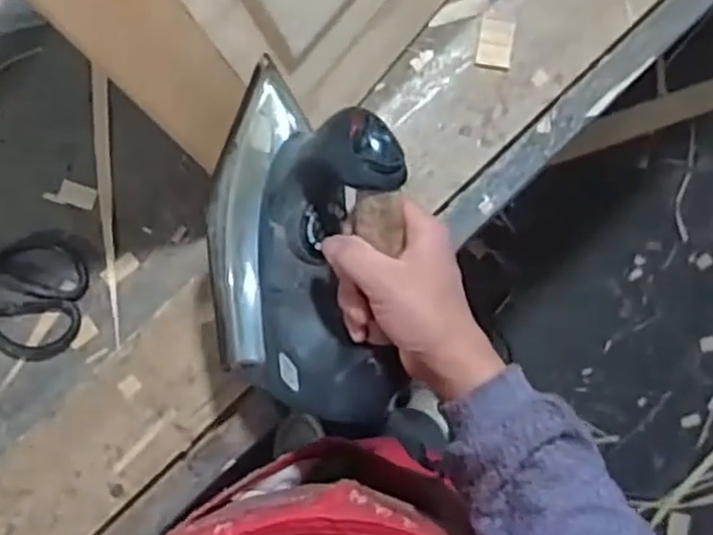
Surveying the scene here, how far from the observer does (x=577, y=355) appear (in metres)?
1.54

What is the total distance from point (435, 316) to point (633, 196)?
1.25 meters

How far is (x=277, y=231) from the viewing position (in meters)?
0.49

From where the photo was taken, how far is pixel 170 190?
65.8 centimetres

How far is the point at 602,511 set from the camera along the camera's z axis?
16.26 inches

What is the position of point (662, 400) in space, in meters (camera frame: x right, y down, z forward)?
(0.636, 0.276, 1.531)

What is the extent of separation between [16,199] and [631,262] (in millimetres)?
1260

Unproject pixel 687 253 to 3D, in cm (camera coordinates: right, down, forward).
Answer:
(71.1, -2.9, 157.9)

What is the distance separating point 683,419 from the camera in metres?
1.52

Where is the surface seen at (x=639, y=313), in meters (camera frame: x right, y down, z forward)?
(0.600, 0.097, 1.561)

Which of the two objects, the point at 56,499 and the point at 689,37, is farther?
the point at 689,37

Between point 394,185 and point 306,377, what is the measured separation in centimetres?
15.2

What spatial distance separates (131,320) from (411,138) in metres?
0.29

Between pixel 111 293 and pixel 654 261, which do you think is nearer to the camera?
pixel 111 293

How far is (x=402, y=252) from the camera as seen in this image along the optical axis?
1.489 ft

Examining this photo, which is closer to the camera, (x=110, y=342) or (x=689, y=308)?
(x=110, y=342)

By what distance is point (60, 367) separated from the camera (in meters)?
0.64

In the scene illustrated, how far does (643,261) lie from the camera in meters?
1.56

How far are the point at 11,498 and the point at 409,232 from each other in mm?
417

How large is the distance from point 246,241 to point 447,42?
0.948ft

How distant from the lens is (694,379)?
1.53 m
